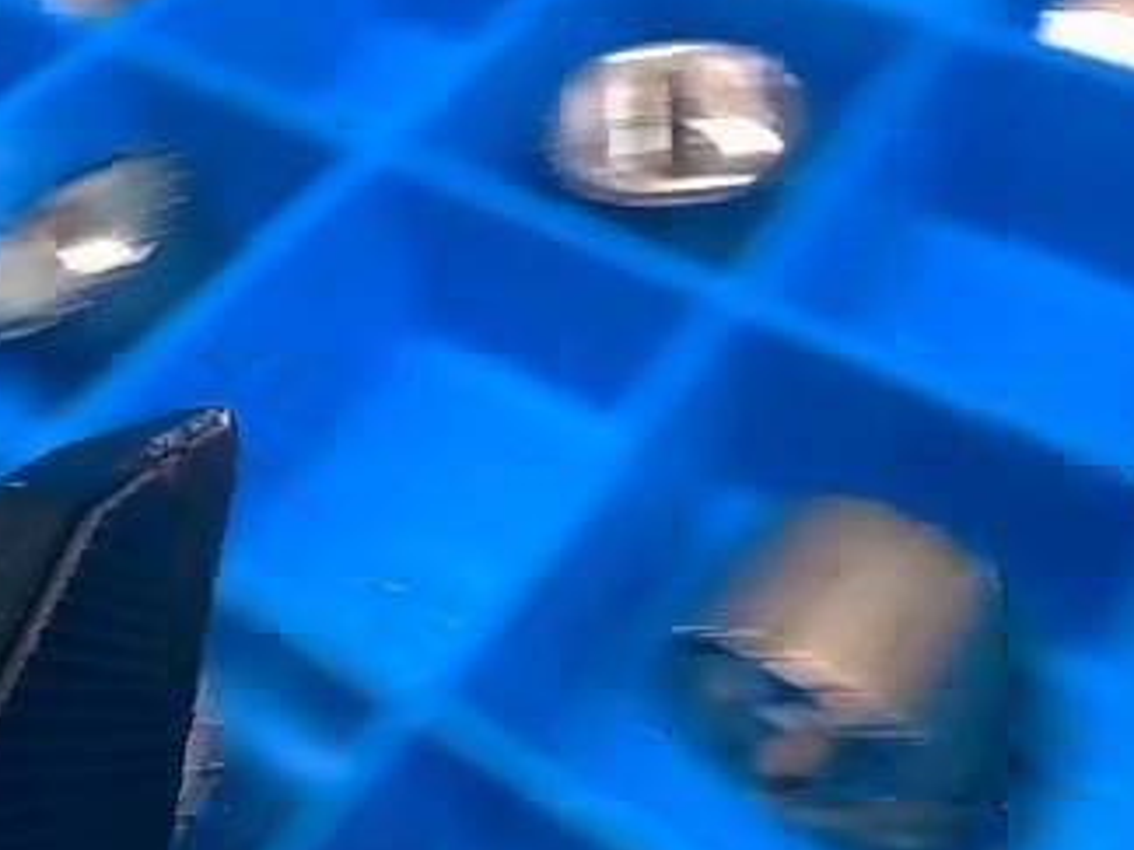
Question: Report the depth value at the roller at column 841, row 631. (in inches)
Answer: 5.5

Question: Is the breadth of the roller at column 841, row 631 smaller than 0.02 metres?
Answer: no

